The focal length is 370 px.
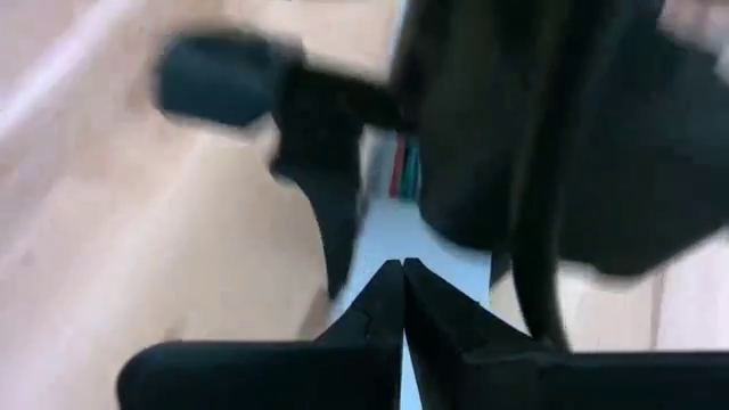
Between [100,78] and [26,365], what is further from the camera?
[100,78]

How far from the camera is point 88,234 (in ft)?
0.55

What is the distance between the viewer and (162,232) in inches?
6.81

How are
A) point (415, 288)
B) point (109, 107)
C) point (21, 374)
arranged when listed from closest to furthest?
point (415, 288), point (21, 374), point (109, 107)

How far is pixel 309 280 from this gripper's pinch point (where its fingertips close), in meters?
0.08

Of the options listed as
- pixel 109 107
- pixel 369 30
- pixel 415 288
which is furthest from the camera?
pixel 369 30

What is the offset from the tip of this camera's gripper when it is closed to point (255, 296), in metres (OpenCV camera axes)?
(-0.062, 0.024, 0.062)

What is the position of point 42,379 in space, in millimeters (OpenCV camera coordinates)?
(-132, 71, 149)

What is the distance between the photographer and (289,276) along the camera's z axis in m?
0.18

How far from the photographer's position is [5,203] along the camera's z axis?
0.17 metres

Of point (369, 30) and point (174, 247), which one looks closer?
point (174, 247)

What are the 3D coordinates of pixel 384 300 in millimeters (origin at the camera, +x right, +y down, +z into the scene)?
(4, 19, 76)

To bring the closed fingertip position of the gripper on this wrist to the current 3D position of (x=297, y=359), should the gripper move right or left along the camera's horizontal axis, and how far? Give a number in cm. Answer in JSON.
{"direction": "left", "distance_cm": 1.7}

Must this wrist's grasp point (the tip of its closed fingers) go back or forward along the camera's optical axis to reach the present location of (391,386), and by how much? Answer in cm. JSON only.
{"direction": "back", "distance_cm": 7.2}

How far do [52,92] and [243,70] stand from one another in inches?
5.99

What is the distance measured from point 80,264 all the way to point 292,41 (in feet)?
0.51

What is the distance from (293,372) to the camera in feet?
0.12

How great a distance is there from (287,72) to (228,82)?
1.6 centimetres

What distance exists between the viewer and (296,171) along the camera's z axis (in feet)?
0.40

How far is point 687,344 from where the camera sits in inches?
7.85

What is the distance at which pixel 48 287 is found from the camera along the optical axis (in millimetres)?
159

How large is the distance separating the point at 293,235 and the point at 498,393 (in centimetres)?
14.6

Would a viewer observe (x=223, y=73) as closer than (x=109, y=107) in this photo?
Yes

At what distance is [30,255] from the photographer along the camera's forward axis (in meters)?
0.16

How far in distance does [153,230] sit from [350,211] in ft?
0.34

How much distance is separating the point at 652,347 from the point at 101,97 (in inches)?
12.49

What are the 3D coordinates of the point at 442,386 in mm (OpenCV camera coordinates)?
(14, 34, 69)
